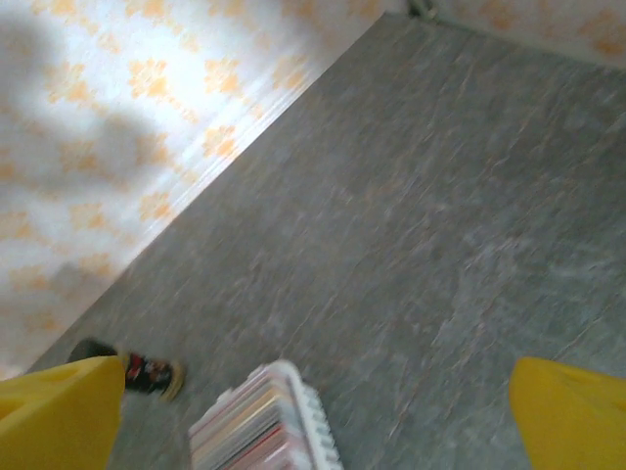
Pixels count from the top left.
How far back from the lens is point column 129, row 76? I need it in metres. 0.479 m.
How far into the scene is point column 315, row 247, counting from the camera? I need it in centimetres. Roughly 38.9 cm.
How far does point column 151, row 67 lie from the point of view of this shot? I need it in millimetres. Looks like 481 mm.
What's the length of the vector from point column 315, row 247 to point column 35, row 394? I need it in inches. Somewhere around 12.7 in.
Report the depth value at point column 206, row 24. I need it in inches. Maybe 18.8 in.
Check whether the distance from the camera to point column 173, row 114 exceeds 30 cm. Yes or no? yes
